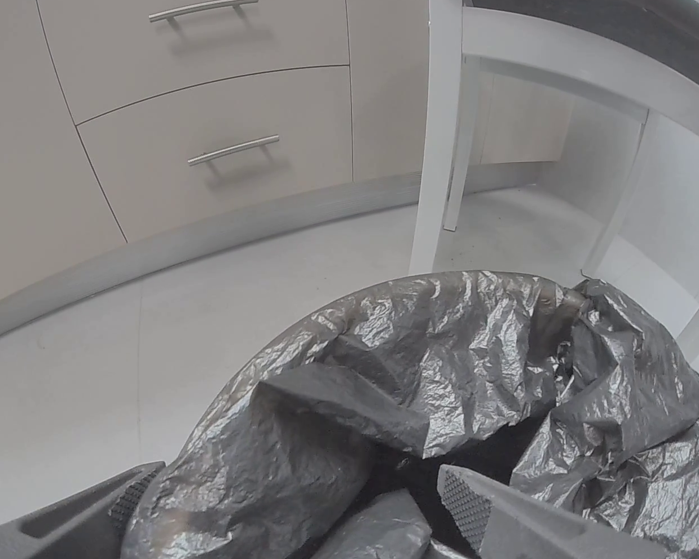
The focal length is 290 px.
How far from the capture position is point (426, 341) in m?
0.120

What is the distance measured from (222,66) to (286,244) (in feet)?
1.203

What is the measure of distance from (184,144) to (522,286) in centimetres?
49.7

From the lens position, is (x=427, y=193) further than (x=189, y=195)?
No

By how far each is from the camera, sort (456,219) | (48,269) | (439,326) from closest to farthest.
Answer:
(439,326) < (48,269) < (456,219)

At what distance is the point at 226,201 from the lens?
1.657 feet

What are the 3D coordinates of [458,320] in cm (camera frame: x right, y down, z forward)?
(4.8, 1.7, 12.5)

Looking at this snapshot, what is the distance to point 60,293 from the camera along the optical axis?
0.445 m

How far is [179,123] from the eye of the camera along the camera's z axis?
1.282 feet

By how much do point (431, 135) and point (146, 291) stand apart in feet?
1.862

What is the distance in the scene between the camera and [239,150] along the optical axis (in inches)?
17.61

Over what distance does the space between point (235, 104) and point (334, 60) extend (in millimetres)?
186

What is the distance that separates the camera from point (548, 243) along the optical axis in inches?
26.74

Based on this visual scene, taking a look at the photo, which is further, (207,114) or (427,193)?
(207,114)

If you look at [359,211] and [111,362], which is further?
[359,211]

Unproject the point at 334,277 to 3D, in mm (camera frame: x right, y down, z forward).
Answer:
(-28, -4, 541)

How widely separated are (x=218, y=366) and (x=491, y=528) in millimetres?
395

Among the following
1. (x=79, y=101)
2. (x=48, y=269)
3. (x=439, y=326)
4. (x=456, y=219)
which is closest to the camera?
(x=439, y=326)

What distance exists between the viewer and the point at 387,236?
0.662 m

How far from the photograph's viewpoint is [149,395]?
327 mm

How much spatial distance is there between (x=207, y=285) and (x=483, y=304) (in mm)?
515

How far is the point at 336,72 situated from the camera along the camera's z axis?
0.469 m

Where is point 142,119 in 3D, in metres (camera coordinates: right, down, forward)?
(-0.301, -0.261, 0.356)
